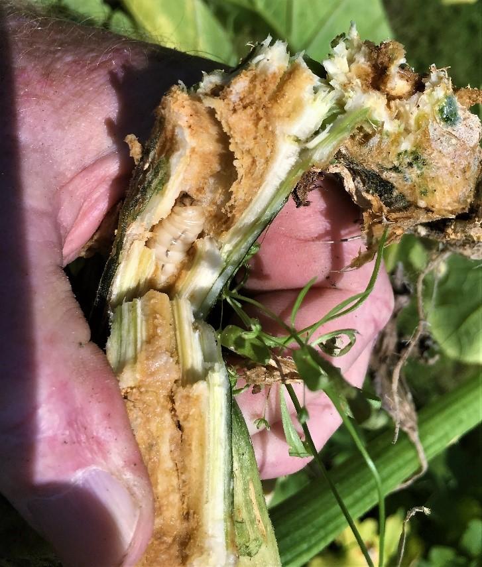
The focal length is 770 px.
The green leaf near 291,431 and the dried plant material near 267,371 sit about 1.3 centimeters from each other.
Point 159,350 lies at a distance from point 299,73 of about 5.6 centimeters.
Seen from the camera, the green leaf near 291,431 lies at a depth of 15.8 centimeters.
